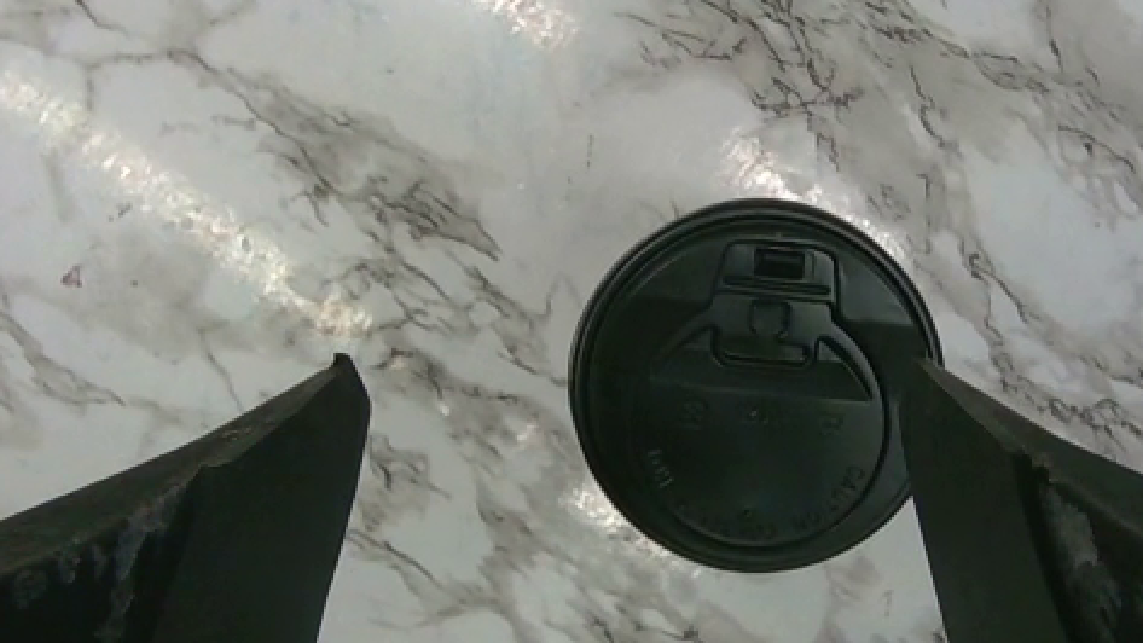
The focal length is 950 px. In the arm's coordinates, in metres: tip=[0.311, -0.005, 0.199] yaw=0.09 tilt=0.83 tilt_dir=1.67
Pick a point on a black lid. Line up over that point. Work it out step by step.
Black lid: at (745, 346)
Spot straight below the gripper: (647, 339)
Gap right in the image ≈ 0.023 m
Gap up in the image ≈ -0.003 m
Image right, in the arm's axes = (cos(yaw), sin(yaw)) = (cos(0.09), sin(0.09)) = (0.996, 0.090)
Image up, in the arm's axes = (-sin(yaw), cos(yaw)) = (-0.090, 0.996)
Move = gap right × image right + gap up × image up = 0.023 × (0.996, 0.090) + (-0.003) × (-0.090, 0.996) = (0.023, -0.001) m
New position = tip + move = (0.311, -0.005) + (0.023, -0.001) = (0.334, -0.006) m
Distance to move = √(0.023² + (-0.001)²) = 0.023 m
Lined up to begin with (within 0.02 m)? 0.023 ≥ 0.02, so no
